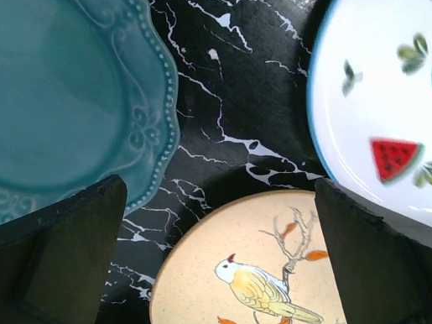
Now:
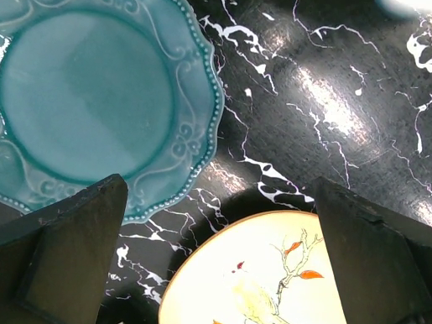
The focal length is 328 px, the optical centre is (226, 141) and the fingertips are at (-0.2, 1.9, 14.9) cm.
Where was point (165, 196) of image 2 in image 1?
[131, 197]
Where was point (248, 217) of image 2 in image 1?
[233, 202]
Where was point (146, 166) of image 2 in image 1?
[105, 164]
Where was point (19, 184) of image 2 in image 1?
out of view
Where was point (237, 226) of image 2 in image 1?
[221, 213]
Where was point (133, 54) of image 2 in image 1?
[56, 29]
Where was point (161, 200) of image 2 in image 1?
[131, 199]
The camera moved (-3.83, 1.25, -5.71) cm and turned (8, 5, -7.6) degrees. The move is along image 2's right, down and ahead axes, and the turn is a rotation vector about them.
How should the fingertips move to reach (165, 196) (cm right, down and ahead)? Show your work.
Same point in image 1: (131, 197)
Lens distortion: small
Corrected for the turn = (131, 197) rotated by (-8, -5, 7.6) degrees = (85, 232)
Shift in x = 85 − 165 = -80 px
Pixels from centre = 85 − 226 = -141 px
Depth = (focal length × move right − pixels from centre × move ahead) ÷ shift = (328 × (-3.83) − (-141) × (-5.71)) ÷ (-80) = (-1256.24 − 805.11) ÷ (-80) = -2061.35 ÷ (-80) = 25.8 cm
Right of the camera = (x − centre x) × depth ÷ focal length = (165 − 226) × 25.8 ÷ 328 = -4.8 cm
Down from the camera = (y − centre y) × depth ÷ focal length = (196 − 141) × 25.8 ÷ 328 = 4.3 cm
From the fingertips = (right, down, depth) − fingertips = (-4.8, 4.3, 25.8) − (-0.2, 1.9, 14.9) = (-4.6, 2.4, 10.9) cm
Between the fingers? no
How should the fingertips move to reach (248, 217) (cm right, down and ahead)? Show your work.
Same point in image 1: (233, 202)
Lens distortion: small
Corrected for the turn = (233, 202) rotated by (-8, -5, 7.6) degrees = (193, 250)
Shift in x = 193 − 248 = -55 px
Pixels from centre = 193 − 226 = -33 px
Depth = (focal length × move right − pixels from centre × move ahead) ÷ shift = (328 × (-3.83) − (-33) × (-5.71)) ÷ (-55) = (-1256.24 − 188.43) ÷ (-55) = -1444.67 ÷ (-55) = 26.3 cm
Right of the camera = (x − centre x) × depth ÷ focal length = (248 − 226) × 26.3 ÷ 328 = 1.8 cm
Down from the camera = (y − centre y) × depth ÷ focal length = (217 − 141) × 26.3 ÷ 328 = 6.1 cm
From the fingertips = (right, down, depth) − fingertips = (1.8, 6.1, 26.3) − (-0.2, 1.9, 14.9) = (2.0, 4.2, 11.4) cm
Between the fingers? no
